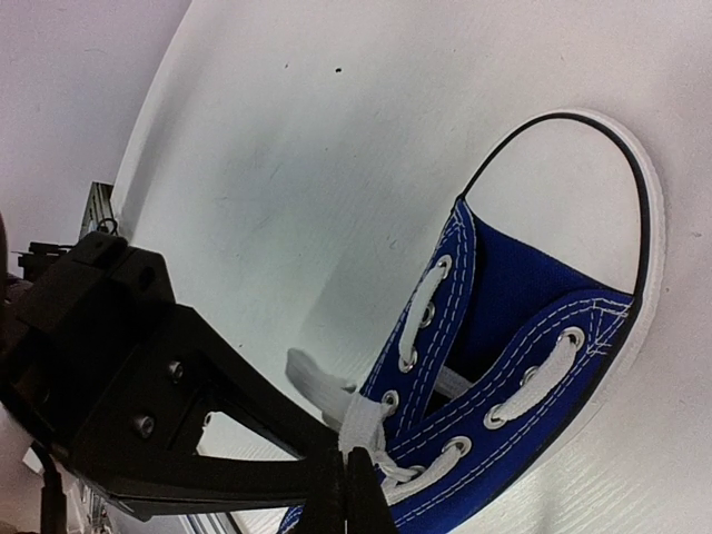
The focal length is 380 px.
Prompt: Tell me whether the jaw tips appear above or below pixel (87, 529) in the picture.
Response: Above

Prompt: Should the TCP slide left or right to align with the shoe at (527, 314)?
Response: Right

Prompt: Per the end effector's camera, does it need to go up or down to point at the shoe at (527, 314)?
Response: Up

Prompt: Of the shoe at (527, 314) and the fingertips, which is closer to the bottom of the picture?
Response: The fingertips

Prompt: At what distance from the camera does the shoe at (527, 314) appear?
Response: 0.109 metres

